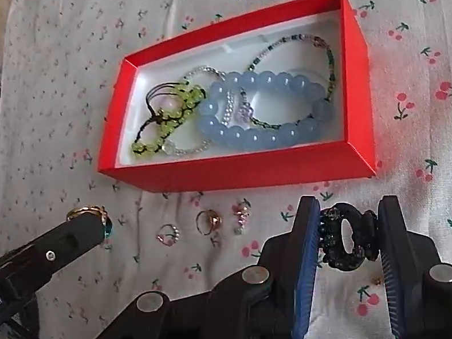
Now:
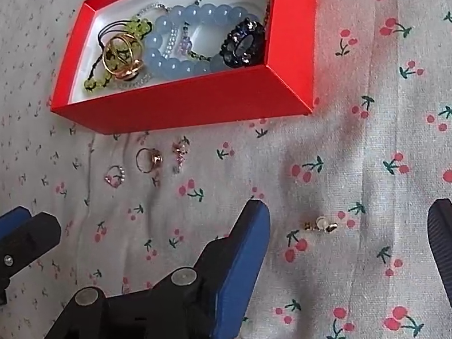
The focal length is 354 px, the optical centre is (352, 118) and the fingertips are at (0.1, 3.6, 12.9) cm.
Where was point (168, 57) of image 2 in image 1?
[229, 125]
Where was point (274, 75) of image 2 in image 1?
[352, 149]
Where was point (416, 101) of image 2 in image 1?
out of view
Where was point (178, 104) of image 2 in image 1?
[242, 172]
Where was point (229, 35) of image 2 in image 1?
[294, 103]
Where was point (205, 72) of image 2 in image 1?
[276, 143]
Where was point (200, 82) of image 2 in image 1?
[271, 154]
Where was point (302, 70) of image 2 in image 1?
[366, 135]
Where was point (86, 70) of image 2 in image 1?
[132, 130]
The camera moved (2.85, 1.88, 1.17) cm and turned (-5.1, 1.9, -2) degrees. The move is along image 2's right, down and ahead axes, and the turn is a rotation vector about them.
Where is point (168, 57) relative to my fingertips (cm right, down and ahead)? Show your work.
Same point in image 1: (229, 125)
Lens distortion: too large to triangulate
Depth by eye ≈ 18.4 cm
Right of the camera ≈ -10.7 cm
Down from the camera ≈ -3.5 cm
From the fingertips = (right, down, depth) - fingertips = (-10.7, -3.5, 18.4) - (0.1, 3.6, 12.9) = (-10.8, -7.1, 5.5) cm
Would closing now pinch that exact spot? no
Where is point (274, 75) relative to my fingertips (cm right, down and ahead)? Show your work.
Same point in image 1: (352, 149)
Lens distortion: small
Corrected for the turn = (352, 149) rotated by (5.1, -1.9, 2) degrees = (340, 117)
Disparity in x = 340 - 274 = 66 px
Pixels from centre = 340 - 352 = -12 px
Depth = (focal length · move right - pixels from centre · move ahead) / disparity = (354 · 2.85 - (-12) · 1.17) / 66 = (1008.9 - (-14.04)) / 66 = 1022.94 / 66 = 15.5 cm
Right of the camera = (x - centre x) · depth / focal length = (274 - 352) · 15.5 / 354 = -3.4 cm
Down from the camera = (y - centre y) · depth / focal length = (75 - 118) · 15.5 / 354 = -1.9 cm
From the fingertips = (right, down, depth) - fingertips = (-3.4, -1.9, 15.5) - (0.1, 3.6, 12.9) = (-3.5, -5.5, 2.6) cm
Would closing now pinch that exact spot? no
